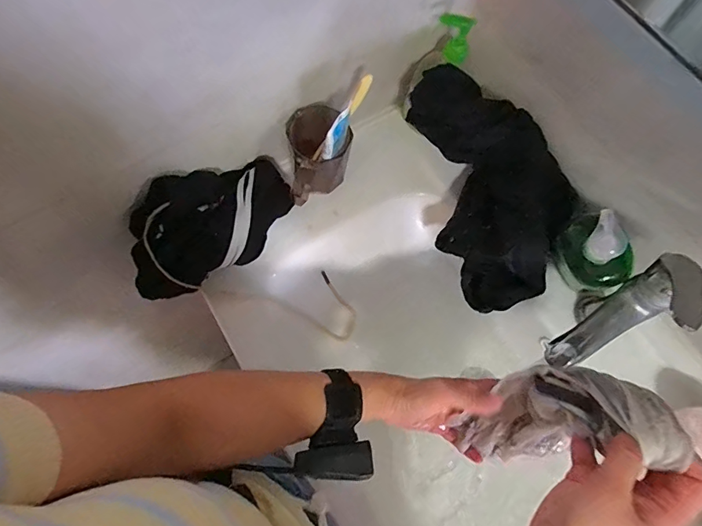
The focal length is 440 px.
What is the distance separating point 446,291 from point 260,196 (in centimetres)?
31.3

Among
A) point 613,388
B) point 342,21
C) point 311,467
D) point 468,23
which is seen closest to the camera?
point 613,388

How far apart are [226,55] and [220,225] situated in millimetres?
205

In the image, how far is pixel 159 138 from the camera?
1.503 ft

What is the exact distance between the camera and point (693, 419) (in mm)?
470

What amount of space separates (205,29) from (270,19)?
0.212ft

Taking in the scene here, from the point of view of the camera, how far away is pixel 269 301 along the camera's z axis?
58.2cm

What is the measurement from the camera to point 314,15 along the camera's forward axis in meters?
0.432

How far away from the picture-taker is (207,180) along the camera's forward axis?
1.766 feet

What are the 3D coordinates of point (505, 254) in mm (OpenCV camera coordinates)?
(190, -10, 536)

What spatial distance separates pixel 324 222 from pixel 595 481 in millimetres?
422

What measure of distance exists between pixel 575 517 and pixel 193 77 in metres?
0.473

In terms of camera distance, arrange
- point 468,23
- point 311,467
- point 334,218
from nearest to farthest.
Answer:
point 311,467, point 468,23, point 334,218

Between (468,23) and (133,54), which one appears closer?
(133,54)

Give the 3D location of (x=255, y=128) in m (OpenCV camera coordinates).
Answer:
(-0.114, -0.161, 0.520)

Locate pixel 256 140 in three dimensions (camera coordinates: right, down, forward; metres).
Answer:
(-0.117, -0.152, 0.541)

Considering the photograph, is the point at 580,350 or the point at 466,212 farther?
the point at 466,212

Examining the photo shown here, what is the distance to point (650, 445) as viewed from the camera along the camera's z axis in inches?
11.62

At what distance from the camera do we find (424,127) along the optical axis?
1.850 feet

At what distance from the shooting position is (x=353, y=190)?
2.030 ft

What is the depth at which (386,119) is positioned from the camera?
62.2 centimetres

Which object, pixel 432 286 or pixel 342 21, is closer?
pixel 342 21

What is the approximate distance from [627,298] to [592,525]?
9.42 inches
